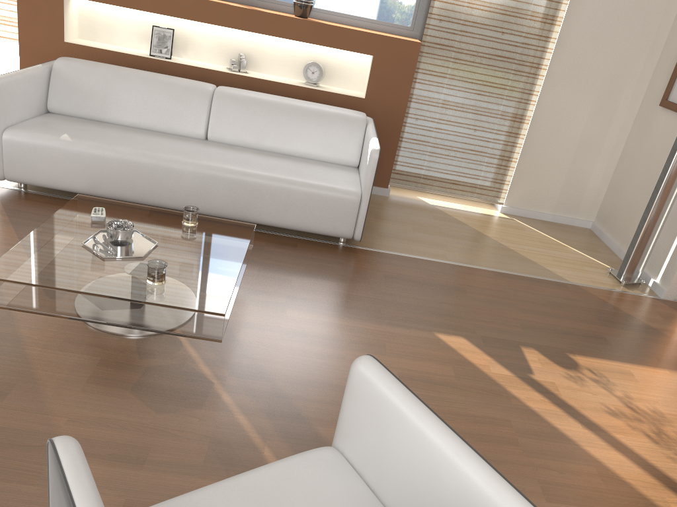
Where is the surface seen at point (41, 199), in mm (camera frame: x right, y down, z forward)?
(-1778, -322, 3507)

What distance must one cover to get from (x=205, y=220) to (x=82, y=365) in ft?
3.17

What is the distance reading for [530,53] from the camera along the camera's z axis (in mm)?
4391

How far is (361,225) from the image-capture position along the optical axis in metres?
3.60

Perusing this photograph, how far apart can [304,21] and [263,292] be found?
2.24 m

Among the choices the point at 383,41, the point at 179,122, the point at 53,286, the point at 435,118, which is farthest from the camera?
the point at 435,118

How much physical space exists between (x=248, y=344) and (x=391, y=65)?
2653 millimetres

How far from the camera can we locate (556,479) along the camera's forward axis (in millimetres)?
2155

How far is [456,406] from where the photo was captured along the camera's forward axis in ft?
8.01

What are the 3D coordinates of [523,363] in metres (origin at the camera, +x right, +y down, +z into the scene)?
(0.90, 0.53, 2.84)

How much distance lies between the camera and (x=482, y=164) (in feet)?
15.6

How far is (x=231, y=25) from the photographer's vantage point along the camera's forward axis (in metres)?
4.24

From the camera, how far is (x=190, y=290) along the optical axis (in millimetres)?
2302

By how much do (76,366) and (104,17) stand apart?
323 centimetres

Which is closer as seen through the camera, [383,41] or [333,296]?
[333,296]

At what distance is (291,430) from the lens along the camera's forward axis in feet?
6.99

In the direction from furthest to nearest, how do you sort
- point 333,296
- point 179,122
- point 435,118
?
point 435,118, point 179,122, point 333,296

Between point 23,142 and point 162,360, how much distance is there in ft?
6.09

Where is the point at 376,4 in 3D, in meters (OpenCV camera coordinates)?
(0.29, -1.92, 4.50)

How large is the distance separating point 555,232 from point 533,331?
1829 mm

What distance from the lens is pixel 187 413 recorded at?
6.93 feet

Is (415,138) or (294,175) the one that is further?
(415,138)

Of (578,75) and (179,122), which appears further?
(578,75)
